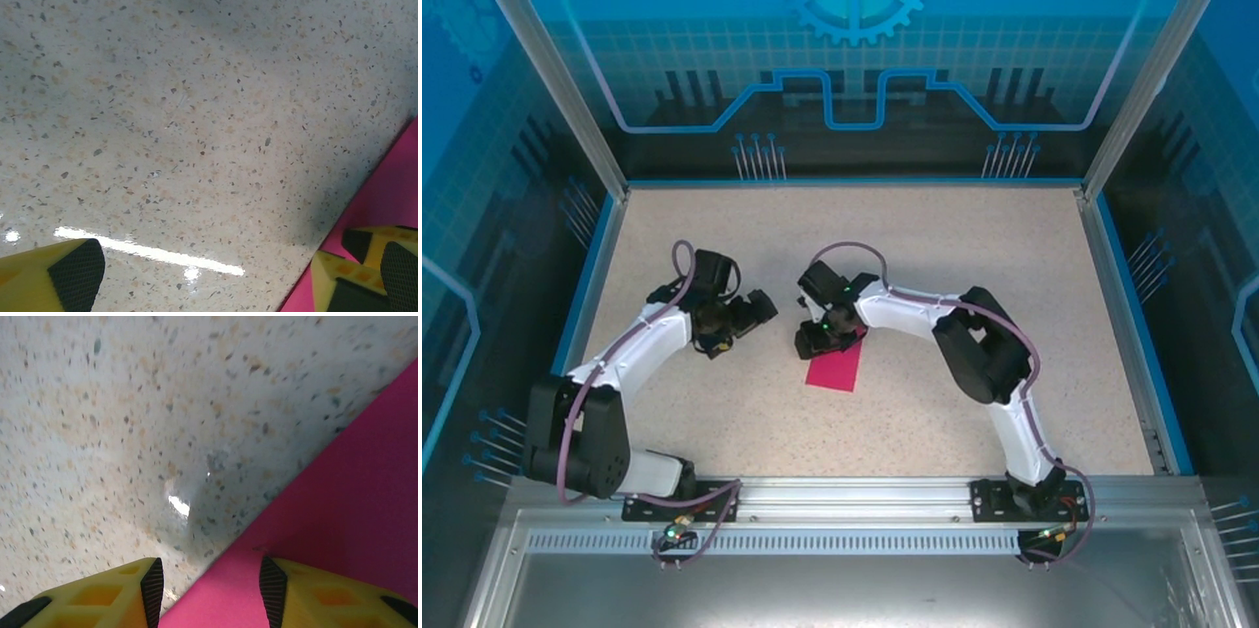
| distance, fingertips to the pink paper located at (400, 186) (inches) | 7.5 |
